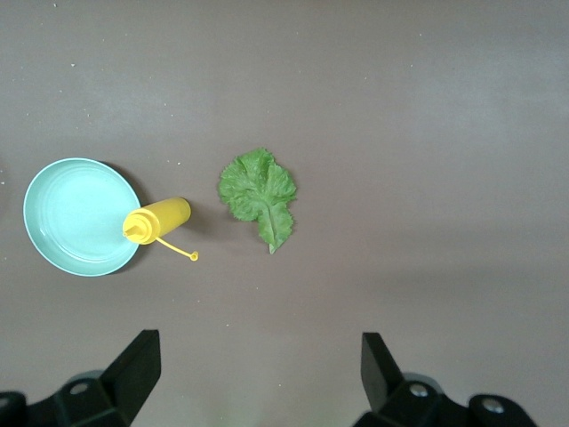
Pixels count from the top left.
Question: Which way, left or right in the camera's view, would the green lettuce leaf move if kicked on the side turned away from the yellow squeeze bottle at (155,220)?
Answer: left

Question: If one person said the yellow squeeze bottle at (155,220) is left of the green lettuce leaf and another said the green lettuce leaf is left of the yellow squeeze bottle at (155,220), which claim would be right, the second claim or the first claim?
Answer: the first claim

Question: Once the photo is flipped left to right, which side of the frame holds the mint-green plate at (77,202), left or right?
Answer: right

